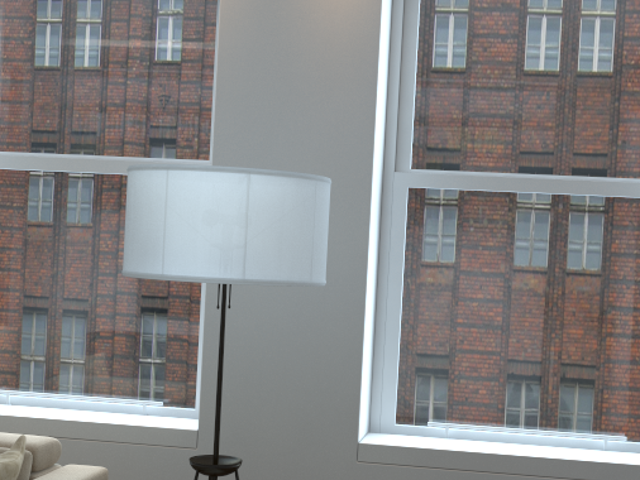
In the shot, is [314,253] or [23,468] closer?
[314,253]

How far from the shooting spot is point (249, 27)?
15.8ft

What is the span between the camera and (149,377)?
205 inches

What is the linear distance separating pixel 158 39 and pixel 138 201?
1788mm

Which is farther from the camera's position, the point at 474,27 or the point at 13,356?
the point at 13,356

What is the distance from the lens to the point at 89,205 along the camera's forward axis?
5.28 m

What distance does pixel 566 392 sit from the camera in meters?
4.87

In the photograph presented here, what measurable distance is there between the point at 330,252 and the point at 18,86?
179 cm

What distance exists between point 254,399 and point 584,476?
1413mm

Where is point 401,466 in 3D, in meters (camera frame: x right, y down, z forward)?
(0.34, 0.95, 4.66)

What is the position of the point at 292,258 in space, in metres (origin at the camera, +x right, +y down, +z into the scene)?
(-0.09, 0.06, 3.64)

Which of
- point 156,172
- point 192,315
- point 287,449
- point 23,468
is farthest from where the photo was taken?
point 192,315

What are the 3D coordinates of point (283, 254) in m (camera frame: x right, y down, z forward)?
(-0.12, 0.05, 3.61)

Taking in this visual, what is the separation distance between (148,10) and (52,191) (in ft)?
3.14

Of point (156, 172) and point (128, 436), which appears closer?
point (156, 172)

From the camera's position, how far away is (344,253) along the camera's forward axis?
4.72m

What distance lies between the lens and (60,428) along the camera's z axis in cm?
493

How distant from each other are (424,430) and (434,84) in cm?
155

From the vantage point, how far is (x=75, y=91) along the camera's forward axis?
5.34m

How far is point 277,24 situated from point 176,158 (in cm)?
86

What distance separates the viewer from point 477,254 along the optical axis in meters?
4.95

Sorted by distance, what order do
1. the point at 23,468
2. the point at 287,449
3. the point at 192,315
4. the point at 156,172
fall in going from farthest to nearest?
the point at 192,315, the point at 287,449, the point at 23,468, the point at 156,172

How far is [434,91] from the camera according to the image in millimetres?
5035
